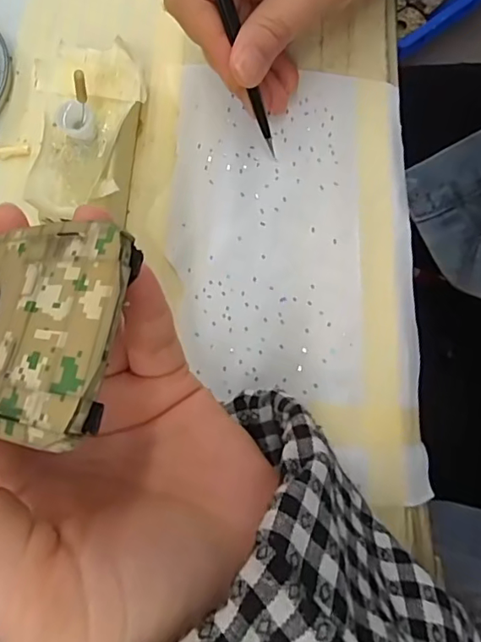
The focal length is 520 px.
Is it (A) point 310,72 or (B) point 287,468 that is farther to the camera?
(A) point 310,72

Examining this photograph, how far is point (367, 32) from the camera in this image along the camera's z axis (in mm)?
236

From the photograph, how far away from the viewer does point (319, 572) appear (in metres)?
0.141

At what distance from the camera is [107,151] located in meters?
0.202

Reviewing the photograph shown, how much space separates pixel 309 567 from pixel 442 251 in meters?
0.325

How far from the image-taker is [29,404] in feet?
0.372

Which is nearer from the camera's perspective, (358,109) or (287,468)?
(287,468)

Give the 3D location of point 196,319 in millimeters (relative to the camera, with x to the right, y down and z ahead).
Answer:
(-20, -4, 236)

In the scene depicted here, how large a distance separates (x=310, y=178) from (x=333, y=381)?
90 millimetres

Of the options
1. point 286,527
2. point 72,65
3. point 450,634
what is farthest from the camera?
point 72,65

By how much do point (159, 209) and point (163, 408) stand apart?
0.096 metres

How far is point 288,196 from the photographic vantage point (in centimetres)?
23.5

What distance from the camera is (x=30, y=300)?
122 mm

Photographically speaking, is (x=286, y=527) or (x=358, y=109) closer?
(x=286, y=527)

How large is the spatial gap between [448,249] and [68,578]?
1.190ft

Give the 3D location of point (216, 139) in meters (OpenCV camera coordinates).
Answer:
(-0.012, -0.089, 0.235)

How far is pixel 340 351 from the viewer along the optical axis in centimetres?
23.5

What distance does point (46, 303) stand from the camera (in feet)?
0.394

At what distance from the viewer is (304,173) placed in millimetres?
235

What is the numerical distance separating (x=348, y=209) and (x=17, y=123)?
16.8 centimetres

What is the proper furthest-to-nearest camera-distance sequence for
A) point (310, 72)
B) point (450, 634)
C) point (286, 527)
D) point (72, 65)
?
point (310, 72)
point (72, 65)
point (450, 634)
point (286, 527)

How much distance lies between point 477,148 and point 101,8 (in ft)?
1.005

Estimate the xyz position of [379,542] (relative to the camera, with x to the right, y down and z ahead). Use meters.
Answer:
(0.043, 0.065, 0.191)
